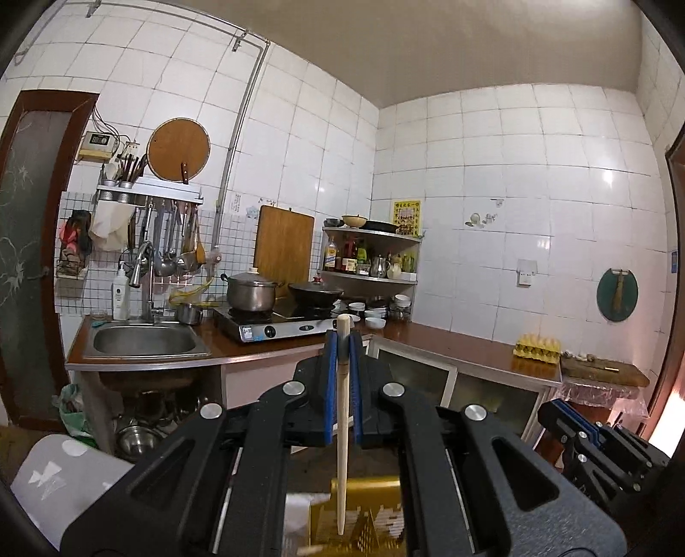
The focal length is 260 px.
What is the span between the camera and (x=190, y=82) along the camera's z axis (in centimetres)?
104.8

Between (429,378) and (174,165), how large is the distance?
177.0 centimetres

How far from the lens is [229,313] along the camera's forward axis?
3.836 ft

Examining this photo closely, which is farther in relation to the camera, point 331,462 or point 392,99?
point 392,99

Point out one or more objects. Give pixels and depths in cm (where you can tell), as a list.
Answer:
- sink [143, 340]: 81.8 cm
- kitchen counter [450, 343]: 145.5 cm
- utensil rack [149, 196]: 99.4 cm
- stove [278, 325]: 114.5 cm
- pale wooden chopstick [341, 429]
- egg tray [537, 347]: 111.7 cm

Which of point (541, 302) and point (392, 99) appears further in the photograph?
point (392, 99)

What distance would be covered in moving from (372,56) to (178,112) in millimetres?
1438

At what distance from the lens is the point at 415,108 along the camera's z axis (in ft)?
6.61

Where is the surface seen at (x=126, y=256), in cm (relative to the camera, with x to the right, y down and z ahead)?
(-106.3, -8.3, 98.0)

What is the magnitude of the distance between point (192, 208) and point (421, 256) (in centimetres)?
161.4

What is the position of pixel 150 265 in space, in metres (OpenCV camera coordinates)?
(-0.898, -0.039, 0.999)

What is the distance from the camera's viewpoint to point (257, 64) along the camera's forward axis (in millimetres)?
1315

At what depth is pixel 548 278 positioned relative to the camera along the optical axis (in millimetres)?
1313

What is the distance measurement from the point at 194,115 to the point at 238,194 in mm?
569

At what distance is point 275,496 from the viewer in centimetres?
3.9

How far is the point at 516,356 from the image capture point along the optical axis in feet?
3.94

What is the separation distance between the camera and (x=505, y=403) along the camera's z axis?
1.00 metres

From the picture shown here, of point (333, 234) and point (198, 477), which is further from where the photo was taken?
point (333, 234)
